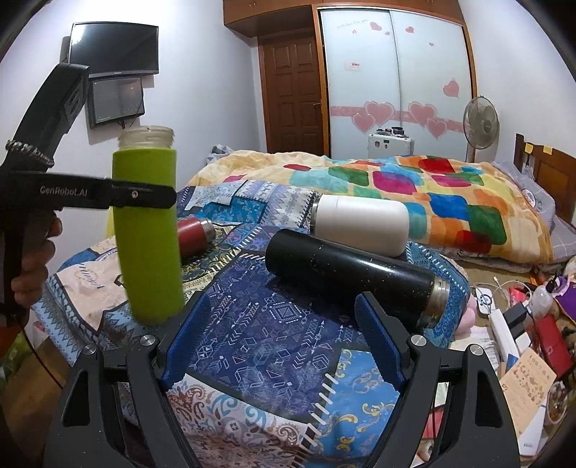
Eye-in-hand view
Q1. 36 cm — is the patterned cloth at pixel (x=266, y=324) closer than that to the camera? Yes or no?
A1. Yes.

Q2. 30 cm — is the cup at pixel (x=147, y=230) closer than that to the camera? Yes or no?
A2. Yes.

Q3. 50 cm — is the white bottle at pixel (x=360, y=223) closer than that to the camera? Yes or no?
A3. Yes.

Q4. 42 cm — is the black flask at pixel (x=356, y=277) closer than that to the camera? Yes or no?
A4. Yes.

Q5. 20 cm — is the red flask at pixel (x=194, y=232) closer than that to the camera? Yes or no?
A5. No.

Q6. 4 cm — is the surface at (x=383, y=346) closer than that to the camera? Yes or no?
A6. No.

